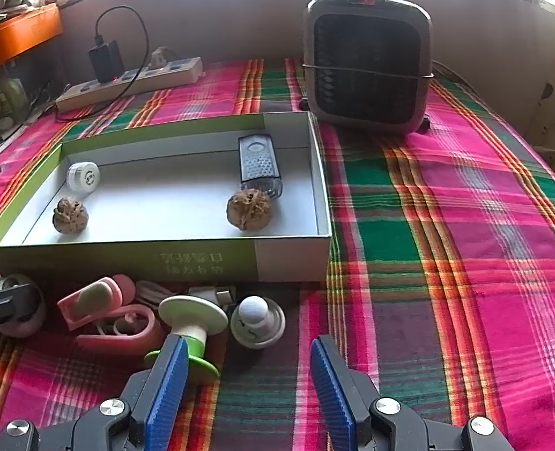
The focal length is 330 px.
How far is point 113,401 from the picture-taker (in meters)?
0.070

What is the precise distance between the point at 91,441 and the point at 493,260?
0.754 ft

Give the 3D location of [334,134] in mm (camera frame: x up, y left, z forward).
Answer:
(86, -55, 302)

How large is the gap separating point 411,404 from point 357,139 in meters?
0.232

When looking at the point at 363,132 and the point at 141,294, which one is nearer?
the point at 141,294

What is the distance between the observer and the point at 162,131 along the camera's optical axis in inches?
10.53

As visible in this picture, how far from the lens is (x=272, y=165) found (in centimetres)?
22.3

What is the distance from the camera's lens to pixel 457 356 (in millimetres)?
141

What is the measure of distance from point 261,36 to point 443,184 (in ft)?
1.465

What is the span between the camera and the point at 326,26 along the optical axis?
0.248 meters

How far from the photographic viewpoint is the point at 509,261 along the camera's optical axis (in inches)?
7.25

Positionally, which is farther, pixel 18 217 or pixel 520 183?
pixel 520 183

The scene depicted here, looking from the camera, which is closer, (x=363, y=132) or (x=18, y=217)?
(x=18, y=217)

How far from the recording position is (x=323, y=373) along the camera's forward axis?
0.097 m

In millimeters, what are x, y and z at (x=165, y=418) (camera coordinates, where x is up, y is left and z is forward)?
(-52, 30, 75)

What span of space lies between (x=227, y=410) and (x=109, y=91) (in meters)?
0.494

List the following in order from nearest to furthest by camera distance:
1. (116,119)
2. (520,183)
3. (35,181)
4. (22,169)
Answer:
(35,181), (520,183), (22,169), (116,119)

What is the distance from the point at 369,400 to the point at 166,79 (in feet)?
1.601

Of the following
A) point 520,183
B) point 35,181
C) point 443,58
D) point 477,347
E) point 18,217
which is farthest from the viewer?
point 443,58

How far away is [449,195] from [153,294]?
22.1 cm

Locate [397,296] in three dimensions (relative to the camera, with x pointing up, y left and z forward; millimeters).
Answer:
(-38, -67, 170)

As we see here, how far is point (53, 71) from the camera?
0.527 metres

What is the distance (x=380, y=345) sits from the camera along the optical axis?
151 mm
